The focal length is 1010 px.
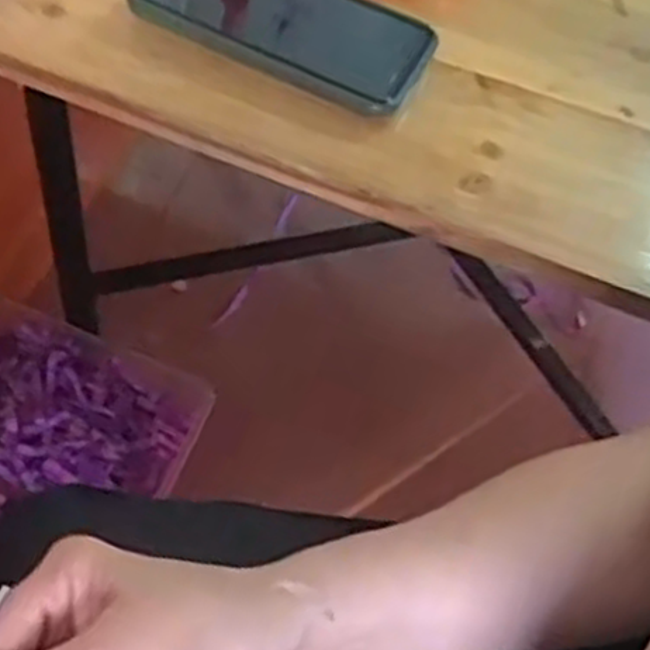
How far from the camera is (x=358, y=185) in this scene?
1.670 feet

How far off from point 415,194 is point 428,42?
0.098 metres

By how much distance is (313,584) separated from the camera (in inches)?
15.66

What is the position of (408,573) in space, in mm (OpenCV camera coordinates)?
(33, 99, 415)

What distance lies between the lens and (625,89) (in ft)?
1.843

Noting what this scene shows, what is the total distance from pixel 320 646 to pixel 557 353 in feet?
2.440

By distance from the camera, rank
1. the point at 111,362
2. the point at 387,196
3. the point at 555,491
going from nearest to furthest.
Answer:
the point at 555,491 → the point at 387,196 → the point at 111,362

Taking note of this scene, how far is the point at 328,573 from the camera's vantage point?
40.3cm

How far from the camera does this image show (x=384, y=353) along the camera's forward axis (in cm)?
130.5

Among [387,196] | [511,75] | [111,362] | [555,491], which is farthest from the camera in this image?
[111,362]

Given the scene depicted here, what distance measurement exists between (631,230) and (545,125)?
0.244ft

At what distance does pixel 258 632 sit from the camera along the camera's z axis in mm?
383

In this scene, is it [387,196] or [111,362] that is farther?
[111,362]

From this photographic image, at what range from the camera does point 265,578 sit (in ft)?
1.297

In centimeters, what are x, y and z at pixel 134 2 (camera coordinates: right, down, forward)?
(-10.5, -17.8, 54.2)

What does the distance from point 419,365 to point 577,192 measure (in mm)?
794

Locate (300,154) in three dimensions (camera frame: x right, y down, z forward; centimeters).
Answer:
(-1.3, -8.8, 51.4)

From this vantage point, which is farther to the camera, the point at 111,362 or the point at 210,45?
the point at 111,362

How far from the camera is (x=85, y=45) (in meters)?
0.539

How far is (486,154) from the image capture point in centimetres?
52.8

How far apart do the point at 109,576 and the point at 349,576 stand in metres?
0.094

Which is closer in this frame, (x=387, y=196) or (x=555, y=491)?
(x=555, y=491)

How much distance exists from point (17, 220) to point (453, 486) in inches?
23.71
